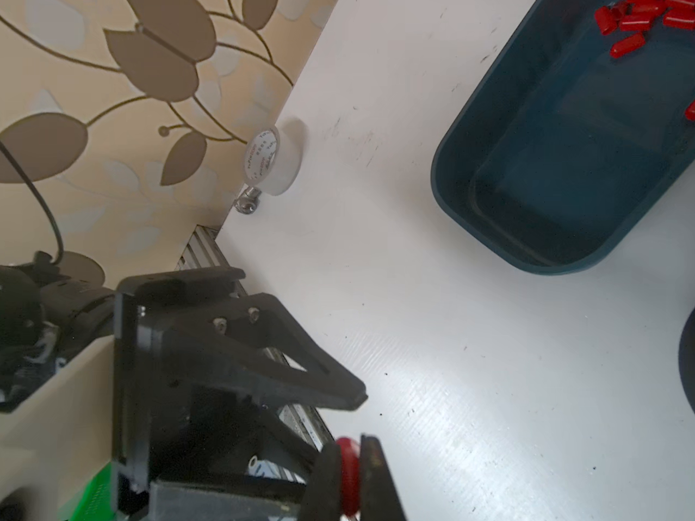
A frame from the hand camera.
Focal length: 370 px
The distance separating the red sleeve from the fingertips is 0.4 inches.
